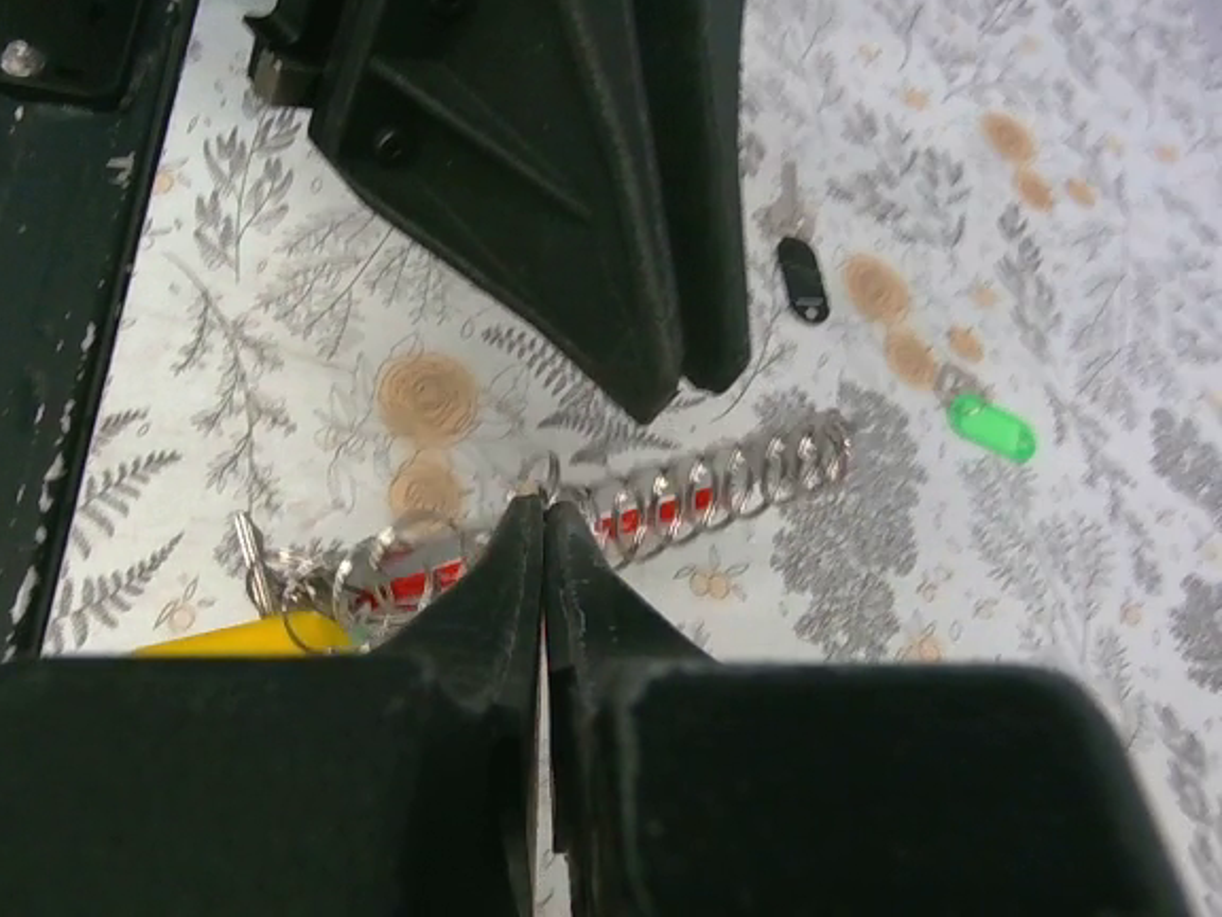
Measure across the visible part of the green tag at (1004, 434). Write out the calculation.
Real span ≈ 4.6 cm
Opposite edges: (952, 407), (1034, 450)
Span in the image = √((1034 - 952)² + (450 - 407)²) = 93 px
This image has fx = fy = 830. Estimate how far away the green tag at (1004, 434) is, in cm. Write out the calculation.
Depth = focal length × real span / span in the image = 830 × 4.6 / 93 = 41.1 cm
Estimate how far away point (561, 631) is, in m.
0.089
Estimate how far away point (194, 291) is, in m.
0.311
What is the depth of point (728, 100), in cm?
15.6
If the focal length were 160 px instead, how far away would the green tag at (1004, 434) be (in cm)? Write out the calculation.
Depth = focal length × real span / span in the image = 160 × 4.6 / 93 = 7.9 cm
